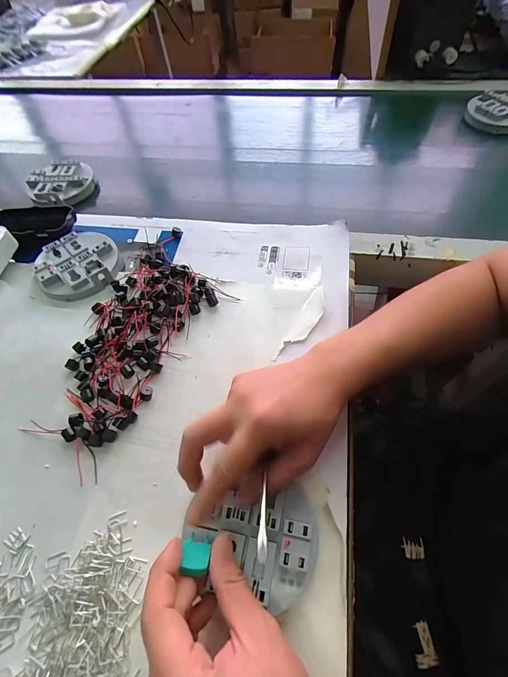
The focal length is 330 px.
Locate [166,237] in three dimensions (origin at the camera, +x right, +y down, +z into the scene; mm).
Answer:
(-118, -136, 442)

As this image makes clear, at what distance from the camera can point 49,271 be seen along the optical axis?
1.288ft

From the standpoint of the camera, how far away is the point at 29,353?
1.172ft

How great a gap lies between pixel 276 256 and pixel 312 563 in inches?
12.68

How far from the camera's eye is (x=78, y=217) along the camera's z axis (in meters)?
0.470

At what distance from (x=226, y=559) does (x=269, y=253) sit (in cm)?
32.7

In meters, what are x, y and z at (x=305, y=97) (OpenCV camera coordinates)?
(0.103, -0.481, 0.653)

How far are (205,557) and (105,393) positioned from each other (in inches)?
7.07

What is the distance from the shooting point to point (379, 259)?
1.356ft

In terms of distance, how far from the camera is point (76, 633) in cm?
23.4

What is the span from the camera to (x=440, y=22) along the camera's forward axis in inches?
23.62

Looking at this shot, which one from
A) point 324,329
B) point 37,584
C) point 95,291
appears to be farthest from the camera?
point 95,291

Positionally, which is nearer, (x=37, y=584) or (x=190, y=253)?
(x=37, y=584)

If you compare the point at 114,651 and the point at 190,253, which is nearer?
the point at 114,651

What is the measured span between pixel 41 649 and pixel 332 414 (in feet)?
0.874

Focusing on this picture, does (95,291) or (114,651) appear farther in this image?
(95,291)

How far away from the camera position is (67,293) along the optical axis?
1.257ft

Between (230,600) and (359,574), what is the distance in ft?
0.694

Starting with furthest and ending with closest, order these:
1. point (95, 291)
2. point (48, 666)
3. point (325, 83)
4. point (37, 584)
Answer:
point (325, 83), point (95, 291), point (37, 584), point (48, 666)

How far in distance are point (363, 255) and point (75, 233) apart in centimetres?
37.3

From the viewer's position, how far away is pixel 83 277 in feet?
1.264

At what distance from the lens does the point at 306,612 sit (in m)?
0.230

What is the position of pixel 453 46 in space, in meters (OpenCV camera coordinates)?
(0.392, -0.577, 0.644)
